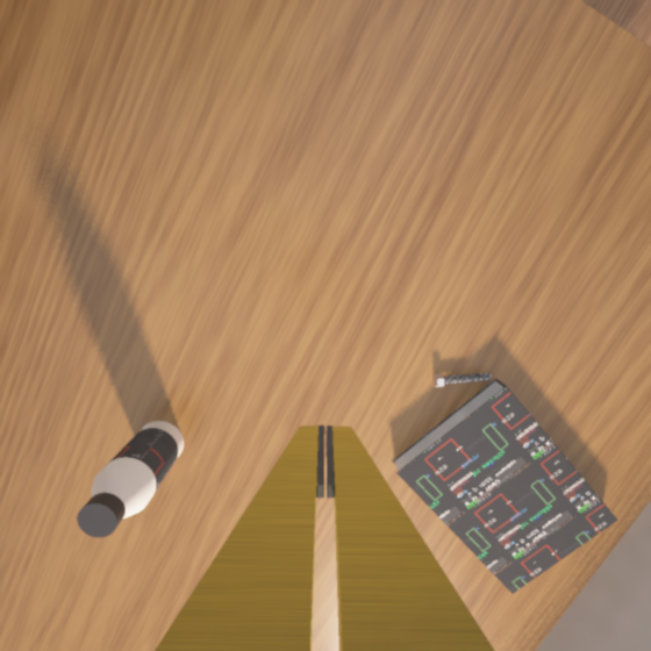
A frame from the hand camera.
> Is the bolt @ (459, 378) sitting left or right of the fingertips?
right
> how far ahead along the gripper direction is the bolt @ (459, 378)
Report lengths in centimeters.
22.4 centimeters
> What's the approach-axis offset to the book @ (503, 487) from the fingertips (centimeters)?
20.9 centimeters
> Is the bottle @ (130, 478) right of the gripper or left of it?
left
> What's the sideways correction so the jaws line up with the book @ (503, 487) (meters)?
right by 0.189 meters
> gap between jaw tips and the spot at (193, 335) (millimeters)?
265 millimeters
